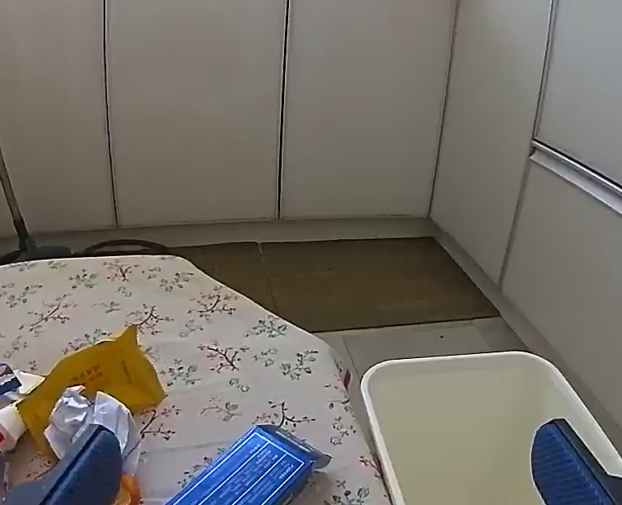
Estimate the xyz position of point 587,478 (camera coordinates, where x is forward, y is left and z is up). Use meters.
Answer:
(0.076, -0.051, -0.041)

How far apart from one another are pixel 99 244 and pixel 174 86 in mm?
448

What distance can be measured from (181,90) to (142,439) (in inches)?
34.57

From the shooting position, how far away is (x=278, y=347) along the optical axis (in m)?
0.532

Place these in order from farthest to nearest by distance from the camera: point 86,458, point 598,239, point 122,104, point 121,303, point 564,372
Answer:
point 122,104 > point 564,372 > point 598,239 > point 121,303 > point 86,458

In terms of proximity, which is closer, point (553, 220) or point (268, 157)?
point (553, 220)

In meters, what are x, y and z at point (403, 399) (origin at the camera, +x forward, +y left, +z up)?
(0.515, -0.099, -0.156)

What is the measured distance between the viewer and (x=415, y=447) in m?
0.550

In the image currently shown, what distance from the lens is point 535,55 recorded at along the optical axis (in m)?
0.829

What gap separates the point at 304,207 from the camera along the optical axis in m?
1.284

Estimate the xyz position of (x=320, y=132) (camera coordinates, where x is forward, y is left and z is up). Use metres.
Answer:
(1.197, -0.022, 0.291)

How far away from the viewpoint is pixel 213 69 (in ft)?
3.535

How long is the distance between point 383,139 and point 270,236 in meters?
0.383

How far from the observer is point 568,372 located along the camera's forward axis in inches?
31.14

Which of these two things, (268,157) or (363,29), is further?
(268,157)

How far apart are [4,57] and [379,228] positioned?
1.064m

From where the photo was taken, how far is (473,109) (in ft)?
3.546

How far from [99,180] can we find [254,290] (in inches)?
18.35

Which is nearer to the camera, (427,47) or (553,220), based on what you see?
(553,220)

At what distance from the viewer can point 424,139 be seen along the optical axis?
1255 millimetres

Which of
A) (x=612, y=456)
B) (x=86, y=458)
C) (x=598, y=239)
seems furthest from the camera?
(x=598, y=239)

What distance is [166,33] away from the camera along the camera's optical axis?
101.7 cm

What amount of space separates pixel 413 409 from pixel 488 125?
0.729 metres
